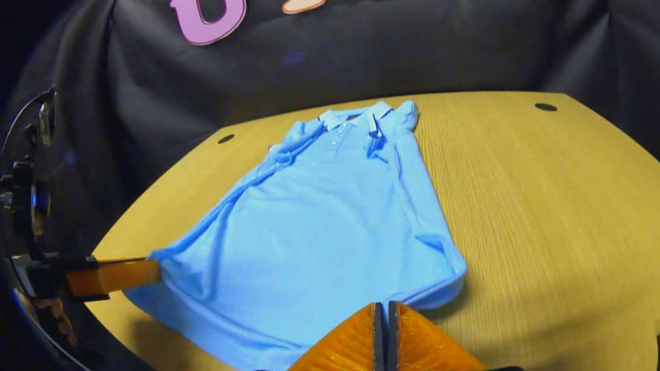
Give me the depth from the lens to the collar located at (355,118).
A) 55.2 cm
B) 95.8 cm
A
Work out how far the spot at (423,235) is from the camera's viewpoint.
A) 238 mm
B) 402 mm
A
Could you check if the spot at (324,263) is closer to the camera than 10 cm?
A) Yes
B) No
B
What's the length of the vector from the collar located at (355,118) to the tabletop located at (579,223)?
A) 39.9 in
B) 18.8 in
B
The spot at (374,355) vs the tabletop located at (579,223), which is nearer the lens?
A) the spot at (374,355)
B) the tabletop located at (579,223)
A
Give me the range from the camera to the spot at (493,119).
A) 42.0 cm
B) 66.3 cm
A
